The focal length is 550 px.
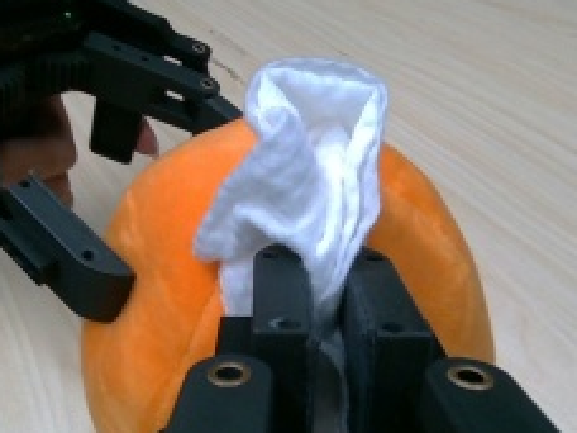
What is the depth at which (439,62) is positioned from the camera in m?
0.41

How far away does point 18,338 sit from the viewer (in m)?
0.26

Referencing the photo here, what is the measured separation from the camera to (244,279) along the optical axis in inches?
4.02

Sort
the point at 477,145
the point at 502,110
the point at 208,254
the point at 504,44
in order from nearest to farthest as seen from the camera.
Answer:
the point at 208,254, the point at 477,145, the point at 502,110, the point at 504,44

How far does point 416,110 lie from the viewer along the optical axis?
0.37 metres

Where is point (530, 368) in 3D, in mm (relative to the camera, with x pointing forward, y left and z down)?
(231, -101, 64)

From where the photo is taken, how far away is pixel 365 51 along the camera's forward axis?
17.01 inches

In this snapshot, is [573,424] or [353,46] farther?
[353,46]

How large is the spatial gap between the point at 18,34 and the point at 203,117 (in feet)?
0.22

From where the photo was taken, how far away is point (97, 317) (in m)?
0.13

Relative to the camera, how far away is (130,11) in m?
0.20

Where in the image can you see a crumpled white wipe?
(310, 158)

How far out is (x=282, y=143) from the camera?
0.311ft

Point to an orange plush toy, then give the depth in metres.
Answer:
(158, 310), 0.110 metres

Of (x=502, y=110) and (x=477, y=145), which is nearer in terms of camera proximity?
(x=477, y=145)

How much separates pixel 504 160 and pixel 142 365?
0.909 feet

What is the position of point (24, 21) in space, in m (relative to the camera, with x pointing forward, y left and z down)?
(0.184, 0.089, -0.066)

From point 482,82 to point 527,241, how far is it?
0.15 metres

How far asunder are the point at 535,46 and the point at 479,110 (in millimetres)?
95
